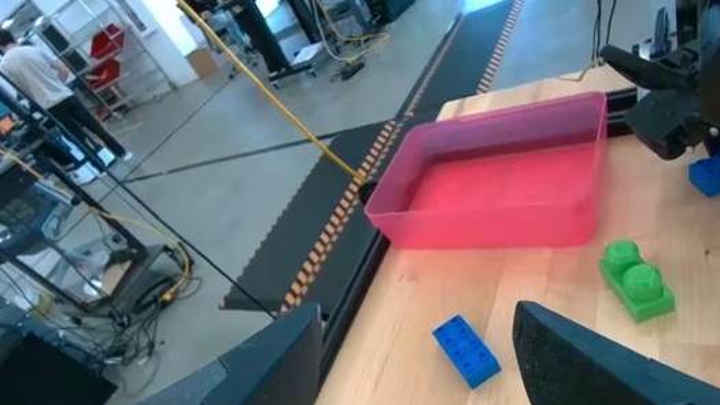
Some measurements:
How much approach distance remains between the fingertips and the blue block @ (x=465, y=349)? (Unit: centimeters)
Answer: 24.4
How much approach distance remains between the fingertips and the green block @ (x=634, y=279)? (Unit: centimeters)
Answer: 22.4
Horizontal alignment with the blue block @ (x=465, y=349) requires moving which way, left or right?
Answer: right
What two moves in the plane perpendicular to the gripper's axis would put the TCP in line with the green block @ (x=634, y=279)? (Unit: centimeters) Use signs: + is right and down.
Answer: (19.3, 8.4)
